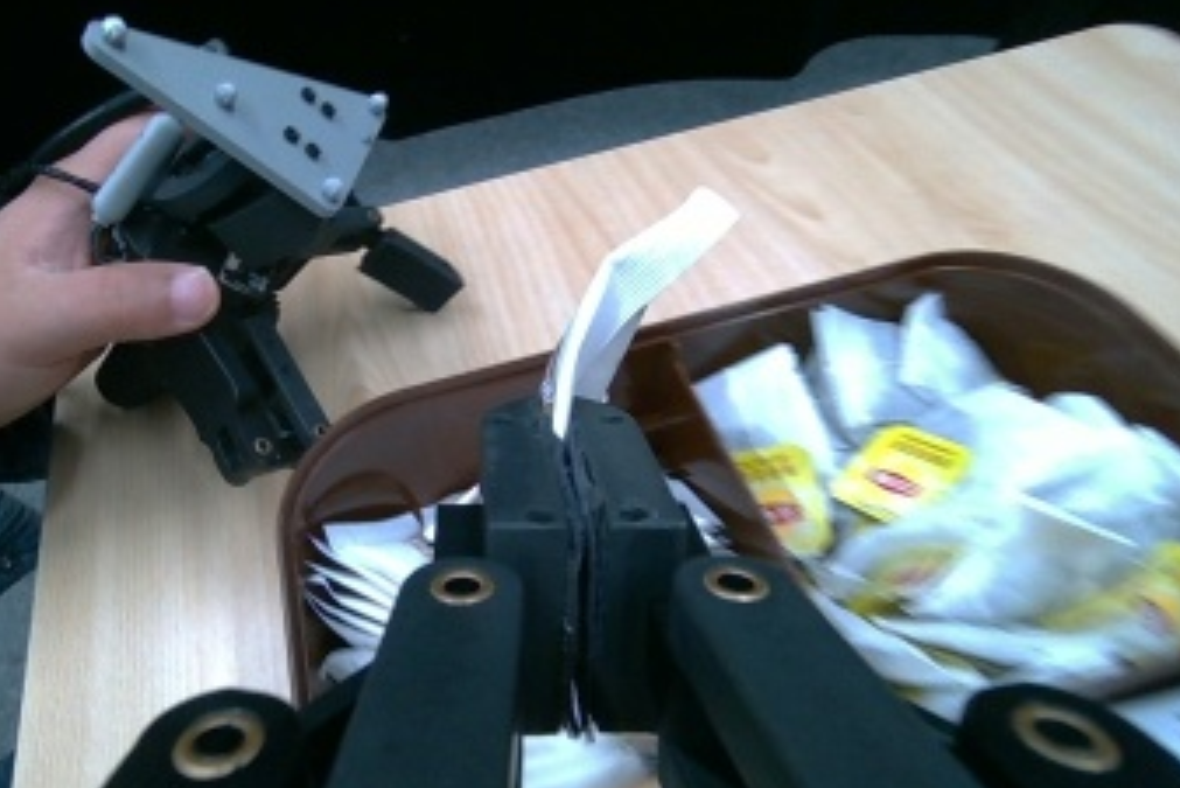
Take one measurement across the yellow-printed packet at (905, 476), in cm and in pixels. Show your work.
Real size ≈ 2.4 cm
Edges: (870, 444), (930, 498)
Size in the image = √((930 − 870)² + (498 − 444)²) = 81 px
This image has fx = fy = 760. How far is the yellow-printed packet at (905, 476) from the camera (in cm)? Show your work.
Distance = focal length × real size / size in the image = 760 × 2.4 / 81 = 22.5 cm
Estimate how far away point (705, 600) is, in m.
0.067
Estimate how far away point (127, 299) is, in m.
0.218
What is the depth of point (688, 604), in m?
0.067
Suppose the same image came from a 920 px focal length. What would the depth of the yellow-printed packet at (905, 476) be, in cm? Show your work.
Distance = focal length × real size / size in the image = 920 × 2.4 / 81 = 27.3 cm
